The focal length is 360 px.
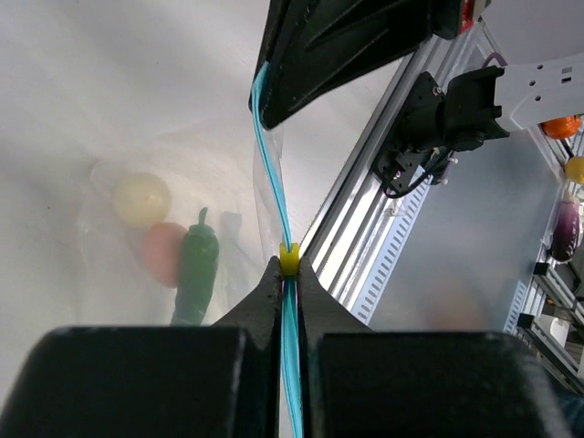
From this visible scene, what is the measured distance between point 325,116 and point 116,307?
1.067ft

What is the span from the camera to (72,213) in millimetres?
313

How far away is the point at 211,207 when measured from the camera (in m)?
0.379

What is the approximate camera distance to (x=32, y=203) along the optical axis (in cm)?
29.8

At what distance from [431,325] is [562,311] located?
0.462m

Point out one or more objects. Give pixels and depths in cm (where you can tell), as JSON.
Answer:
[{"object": "light blue zipper", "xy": [271, 178]}, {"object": "yellow slider", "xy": [288, 258], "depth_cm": 14.0}]

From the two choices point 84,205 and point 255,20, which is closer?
point 84,205

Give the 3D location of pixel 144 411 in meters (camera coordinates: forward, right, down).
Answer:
(0.030, -0.013, 0.016)

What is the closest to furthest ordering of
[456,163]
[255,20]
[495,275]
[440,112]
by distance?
[255,20] → [440,112] → [456,163] → [495,275]

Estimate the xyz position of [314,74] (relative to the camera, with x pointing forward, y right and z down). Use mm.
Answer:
(150, 8, -62)

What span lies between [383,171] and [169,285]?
12.61 inches

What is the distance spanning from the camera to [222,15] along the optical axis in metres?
0.385

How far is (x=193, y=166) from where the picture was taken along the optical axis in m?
0.369

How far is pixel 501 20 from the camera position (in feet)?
2.103

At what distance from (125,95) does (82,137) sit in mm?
56

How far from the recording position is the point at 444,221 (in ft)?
1.923

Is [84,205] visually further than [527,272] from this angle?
No

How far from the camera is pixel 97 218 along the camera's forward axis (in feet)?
1.061
